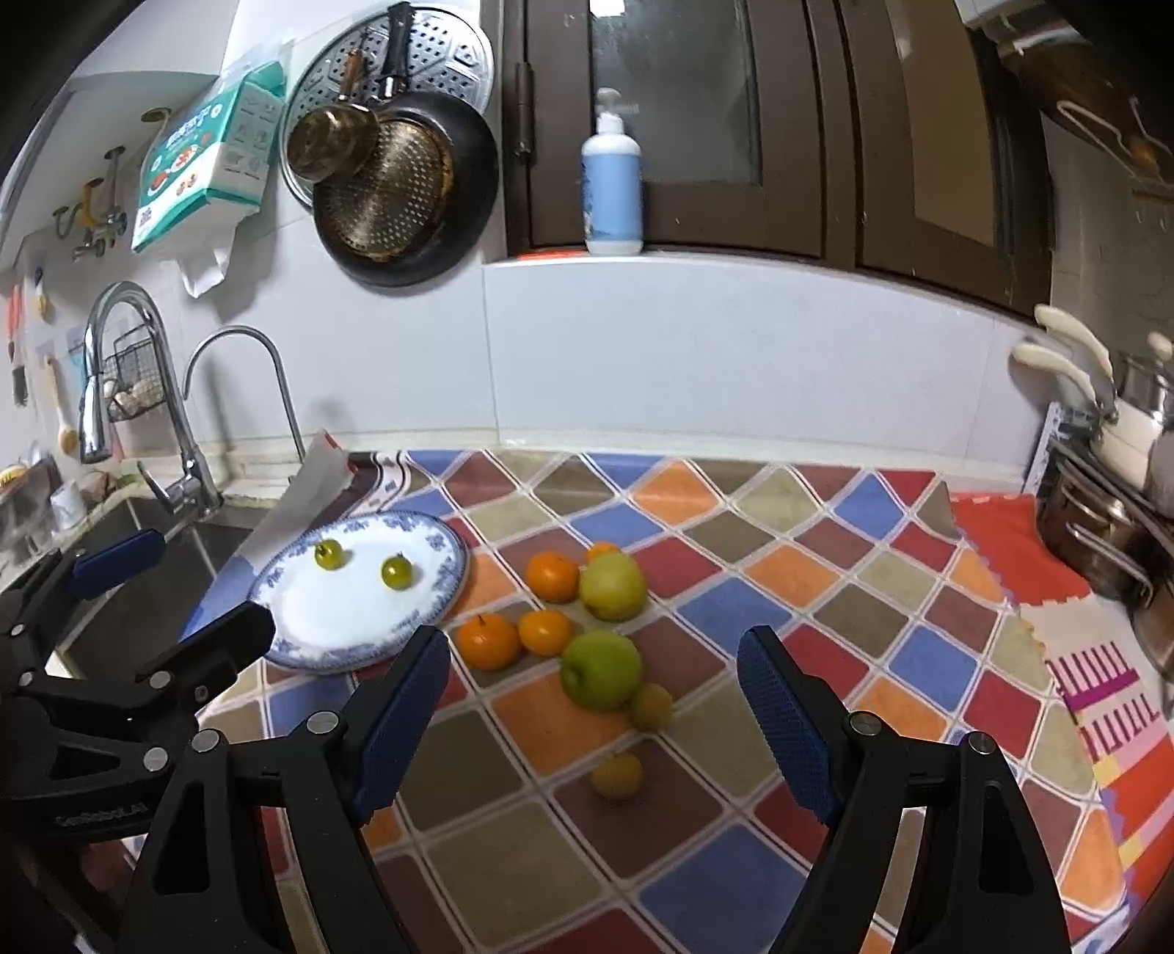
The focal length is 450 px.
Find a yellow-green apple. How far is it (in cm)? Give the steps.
Location: (613, 585)
Edges: (613, 552), (613, 621)
Size in pixels = 621 - 552 = 69 px
Physical size ≈ 4.9 cm
Distance = focal length * physical size / size in pixels = 450 * 4.9 / 69 = 32.0 cm
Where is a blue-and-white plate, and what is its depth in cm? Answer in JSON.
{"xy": [323, 631], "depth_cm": 30.8}
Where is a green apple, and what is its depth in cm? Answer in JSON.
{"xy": [602, 670], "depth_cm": 24.0}
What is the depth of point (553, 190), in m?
0.42
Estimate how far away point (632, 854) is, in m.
0.18
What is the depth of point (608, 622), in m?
0.33
